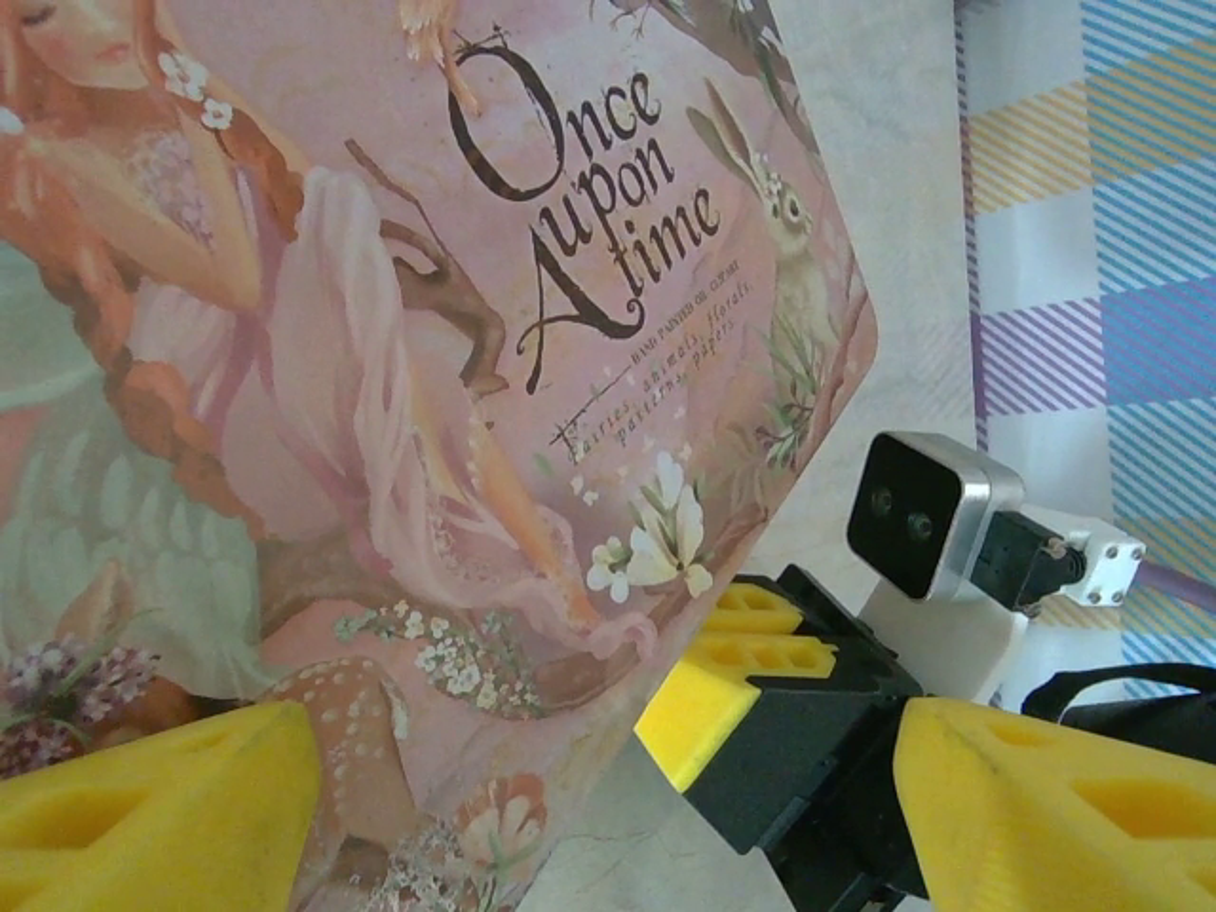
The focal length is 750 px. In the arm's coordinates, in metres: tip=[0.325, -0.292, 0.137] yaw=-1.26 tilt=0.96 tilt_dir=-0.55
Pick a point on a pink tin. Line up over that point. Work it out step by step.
Pink tin: pixel (475, 342)
Spot straight below the gripper: (447, 704)
Offset right in the picture ≈ 0.004 m
Offset up in the picture ≈ 0.058 m
Picture right, in the arm's axes = (cos(yaw), sin(yaw)) = (cos(-1.26), sin(-1.26)) = (0.306, -0.952)
Picture up, in the arm's axes = (-sin(yaw), cos(yaw)) = (0.952, 0.306)
Move = offset right * picture right + offset up * picture up = 0.004 * (0.306, -0.952) + 0.058 * (0.952, 0.306) = (0.056, 0.014) m
Target = tip + move = (0.325, -0.292) + (0.056, 0.014) = (0.381, -0.278) m
Length of the move = sqrt(0.056^2 + 0.014^2) = 0.058 m
Lined up before the move (within 0.02 m)? 0.058 >= 0.02, so no
